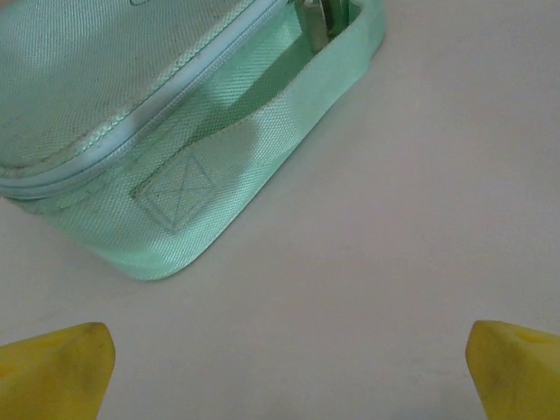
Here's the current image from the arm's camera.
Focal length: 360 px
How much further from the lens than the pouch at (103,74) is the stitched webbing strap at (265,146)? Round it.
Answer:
3 cm.
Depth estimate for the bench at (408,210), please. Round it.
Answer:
18 cm.
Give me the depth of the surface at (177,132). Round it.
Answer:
15 cm.
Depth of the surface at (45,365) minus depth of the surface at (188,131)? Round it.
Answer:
-8 cm.
